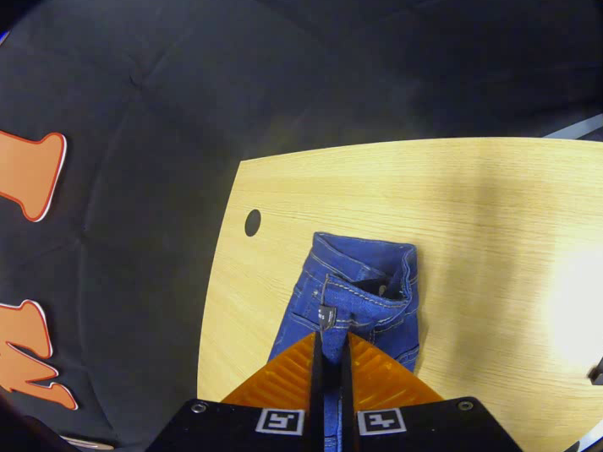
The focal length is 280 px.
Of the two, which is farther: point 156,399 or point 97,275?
point 156,399

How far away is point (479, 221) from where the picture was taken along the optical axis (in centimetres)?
23.2

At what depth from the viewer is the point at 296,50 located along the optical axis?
498 mm

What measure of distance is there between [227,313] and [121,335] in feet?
0.854

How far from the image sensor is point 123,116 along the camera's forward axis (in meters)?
0.406

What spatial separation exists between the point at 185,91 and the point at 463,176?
22.08 inches

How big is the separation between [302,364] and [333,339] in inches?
1.12

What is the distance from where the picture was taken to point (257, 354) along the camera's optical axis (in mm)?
428

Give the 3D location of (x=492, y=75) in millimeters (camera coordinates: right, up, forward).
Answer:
(521, 484, 501)

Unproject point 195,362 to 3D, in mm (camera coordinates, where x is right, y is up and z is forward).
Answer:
(-292, -409, 601)

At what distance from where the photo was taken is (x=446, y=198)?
0.265m

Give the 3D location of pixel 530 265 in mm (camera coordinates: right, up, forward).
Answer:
(209, -43, 181)

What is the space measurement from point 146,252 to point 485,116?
102.5 cm

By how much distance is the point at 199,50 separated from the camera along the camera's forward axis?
45.2 cm

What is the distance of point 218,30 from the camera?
43.5cm

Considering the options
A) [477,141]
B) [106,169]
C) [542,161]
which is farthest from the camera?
[106,169]

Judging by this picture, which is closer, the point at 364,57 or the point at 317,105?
the point at 364,57

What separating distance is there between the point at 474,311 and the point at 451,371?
0.076m

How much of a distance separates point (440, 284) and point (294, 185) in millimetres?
308

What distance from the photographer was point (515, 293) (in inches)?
7.29

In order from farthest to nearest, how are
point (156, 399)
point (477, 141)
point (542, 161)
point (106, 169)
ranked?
point (156, 399), point (106, 169), point (477, 141), point (542, 161)

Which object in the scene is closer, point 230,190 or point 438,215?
point 438,215

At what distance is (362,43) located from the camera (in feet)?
1.597
